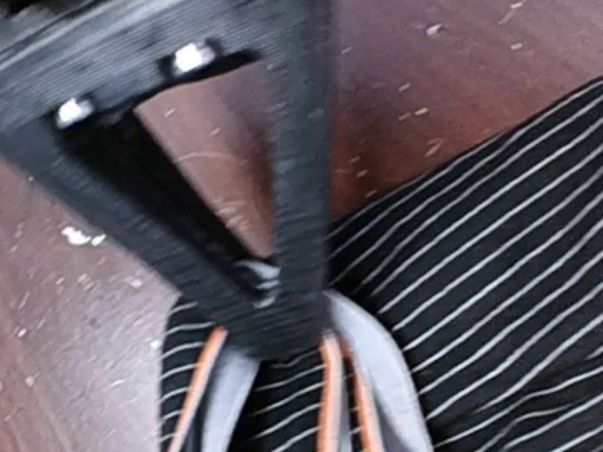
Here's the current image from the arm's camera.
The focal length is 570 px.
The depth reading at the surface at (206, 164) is 16.4 cm.
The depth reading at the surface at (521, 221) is 11.8 cm.
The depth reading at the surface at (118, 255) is 16.2 cm.
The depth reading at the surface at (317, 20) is 7.8 cm.
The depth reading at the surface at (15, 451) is 14.9 cm.
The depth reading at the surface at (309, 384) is 11.3 cm.
